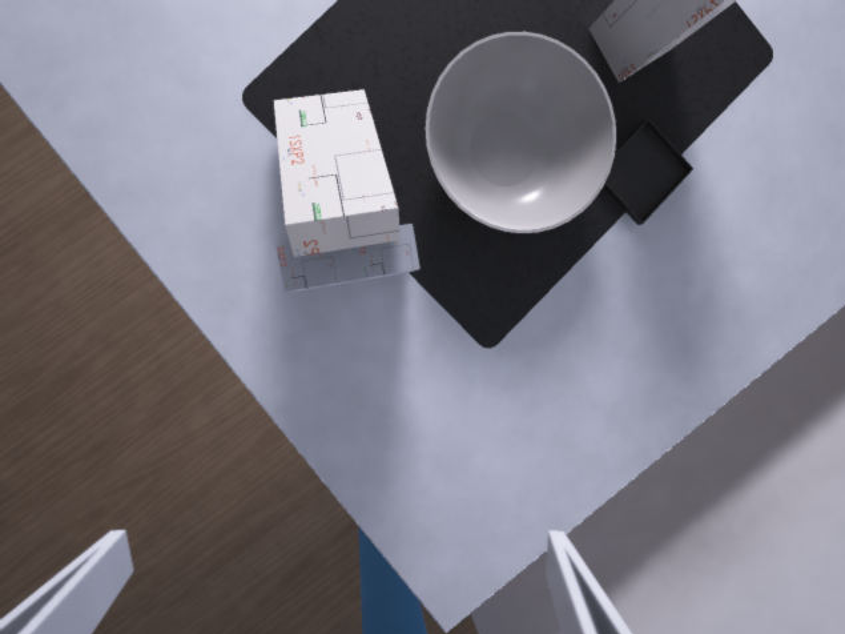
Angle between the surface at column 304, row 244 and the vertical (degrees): 41
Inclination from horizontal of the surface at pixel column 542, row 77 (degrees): 53
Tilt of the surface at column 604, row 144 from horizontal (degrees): 72
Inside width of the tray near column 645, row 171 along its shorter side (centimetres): 7
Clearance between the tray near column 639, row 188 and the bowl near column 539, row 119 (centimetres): 3
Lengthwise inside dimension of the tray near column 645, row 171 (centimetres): 8
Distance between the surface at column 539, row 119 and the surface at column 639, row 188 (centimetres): 13
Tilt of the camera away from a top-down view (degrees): 8
